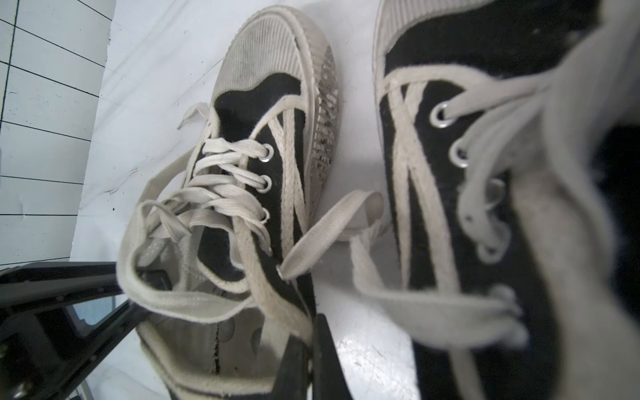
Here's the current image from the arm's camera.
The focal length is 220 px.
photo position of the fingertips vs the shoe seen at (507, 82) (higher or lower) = Lower.
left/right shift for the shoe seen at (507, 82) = 6 centimetres to the right.
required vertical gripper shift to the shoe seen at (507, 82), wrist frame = 9 centimetres up.
